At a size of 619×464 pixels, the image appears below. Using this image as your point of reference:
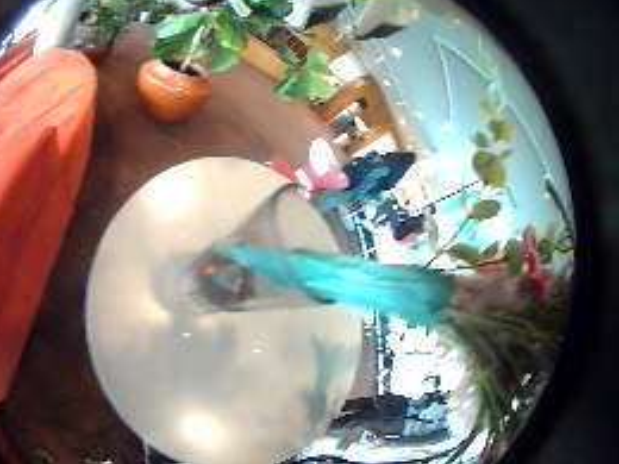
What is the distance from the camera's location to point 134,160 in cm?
76.8

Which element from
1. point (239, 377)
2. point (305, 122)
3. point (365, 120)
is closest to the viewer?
point (239, 377)

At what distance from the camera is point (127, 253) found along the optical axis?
18.7cm

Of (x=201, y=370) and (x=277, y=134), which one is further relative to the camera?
(x=277, y=134)

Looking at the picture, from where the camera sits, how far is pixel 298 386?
1.176 ft

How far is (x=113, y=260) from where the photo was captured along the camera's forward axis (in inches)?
6.43

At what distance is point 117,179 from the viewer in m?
0.644

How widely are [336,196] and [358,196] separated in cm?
30.3

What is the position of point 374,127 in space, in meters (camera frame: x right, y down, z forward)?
(2.445, -3.608, 5.843)

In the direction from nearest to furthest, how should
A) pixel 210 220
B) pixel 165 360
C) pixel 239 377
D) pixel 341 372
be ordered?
pixel 165 360
pixel 239 377
pixel 210 220
pixel 341 372

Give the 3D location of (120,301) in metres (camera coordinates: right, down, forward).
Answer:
(-0.273, 0.101, 0.152)

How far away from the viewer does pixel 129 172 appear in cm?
72.2

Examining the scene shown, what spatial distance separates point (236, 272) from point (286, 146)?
9.781 feet

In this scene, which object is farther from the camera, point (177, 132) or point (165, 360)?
point (177, 132)

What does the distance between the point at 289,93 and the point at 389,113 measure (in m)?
5.652

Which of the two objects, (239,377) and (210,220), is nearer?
(239,377)

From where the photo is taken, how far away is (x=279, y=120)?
122.79 inches

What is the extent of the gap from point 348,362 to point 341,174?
1.293 meters

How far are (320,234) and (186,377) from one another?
30.9 cm

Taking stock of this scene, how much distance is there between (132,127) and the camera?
0.799 meters

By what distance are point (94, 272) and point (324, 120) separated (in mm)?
7395

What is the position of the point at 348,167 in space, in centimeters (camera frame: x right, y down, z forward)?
(59.3, -92.3, 259.6)

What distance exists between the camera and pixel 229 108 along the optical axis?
198.2 cm
